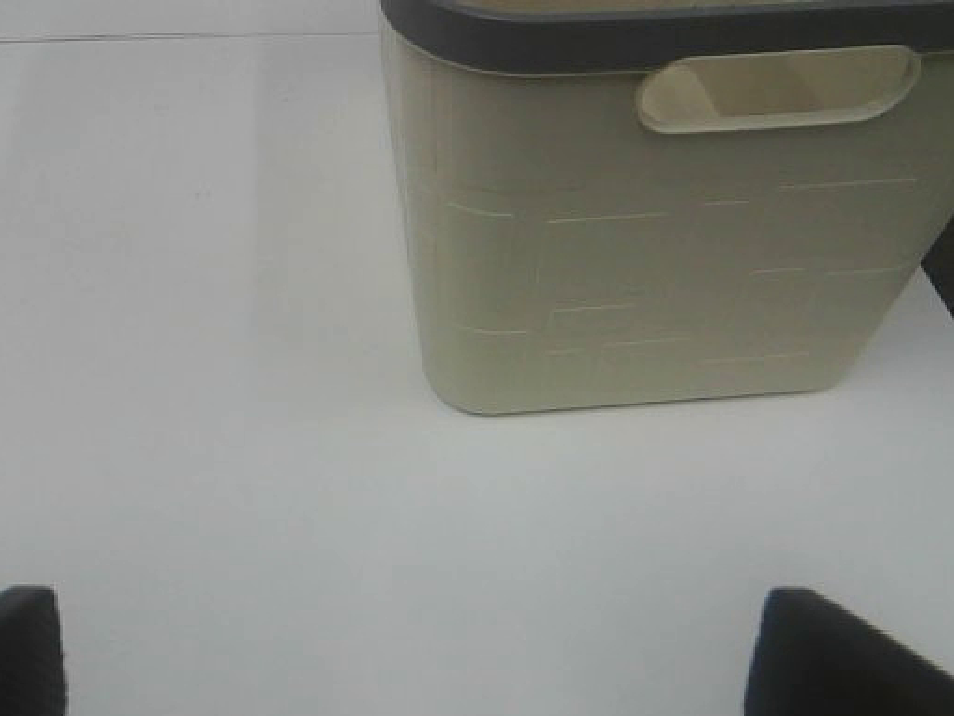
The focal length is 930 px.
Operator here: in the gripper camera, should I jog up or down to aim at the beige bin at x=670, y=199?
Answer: up
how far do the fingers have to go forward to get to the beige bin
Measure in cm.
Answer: 24.5
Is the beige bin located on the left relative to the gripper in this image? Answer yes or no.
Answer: No
